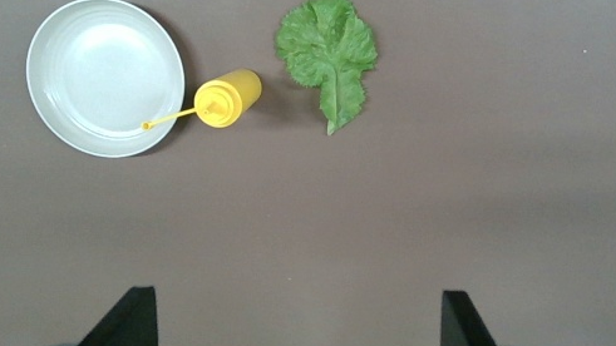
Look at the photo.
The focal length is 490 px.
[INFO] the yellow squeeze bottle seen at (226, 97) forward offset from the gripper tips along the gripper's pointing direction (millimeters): 319
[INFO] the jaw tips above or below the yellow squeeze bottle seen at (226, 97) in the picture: below
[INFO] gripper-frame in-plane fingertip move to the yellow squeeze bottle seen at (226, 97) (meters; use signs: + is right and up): (-0.093, 0.051)
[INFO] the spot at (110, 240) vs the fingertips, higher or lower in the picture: higher
